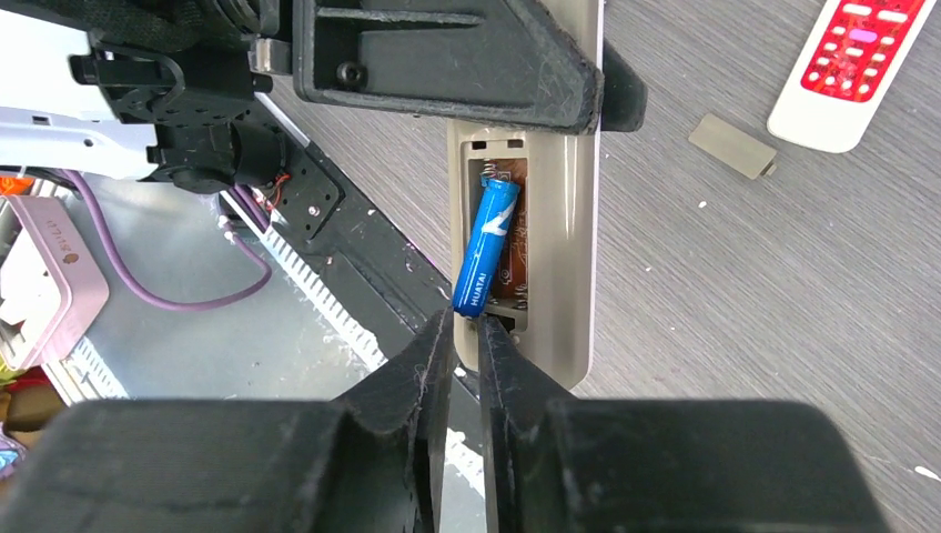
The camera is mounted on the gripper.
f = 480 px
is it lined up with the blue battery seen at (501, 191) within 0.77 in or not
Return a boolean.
False

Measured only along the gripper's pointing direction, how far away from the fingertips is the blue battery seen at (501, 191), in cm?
2.5 cm

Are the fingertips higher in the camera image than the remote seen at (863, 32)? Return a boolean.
False

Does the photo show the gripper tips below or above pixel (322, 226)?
Below

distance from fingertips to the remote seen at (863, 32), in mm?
329 mm

